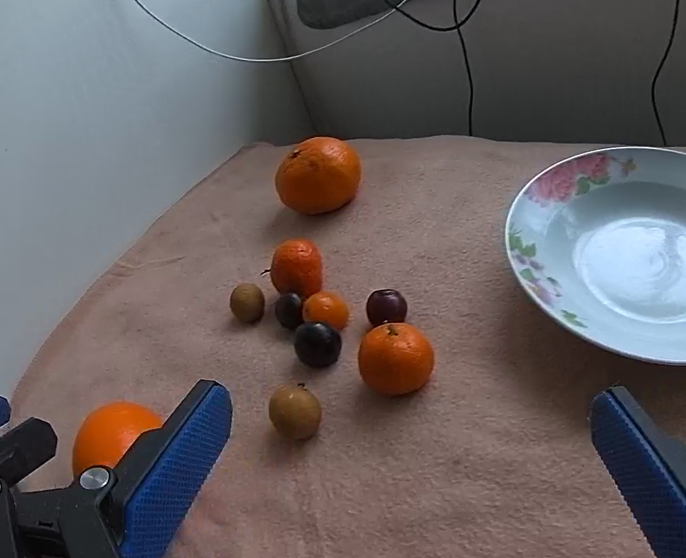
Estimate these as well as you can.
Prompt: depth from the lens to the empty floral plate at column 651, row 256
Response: 209 millimetres

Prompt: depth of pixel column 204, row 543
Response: 180 millimetres

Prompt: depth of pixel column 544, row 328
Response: 211 millimetres

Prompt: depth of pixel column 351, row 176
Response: 347 millimetres

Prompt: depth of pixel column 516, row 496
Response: 152 millimetres

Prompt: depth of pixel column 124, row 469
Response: 74 millimetres

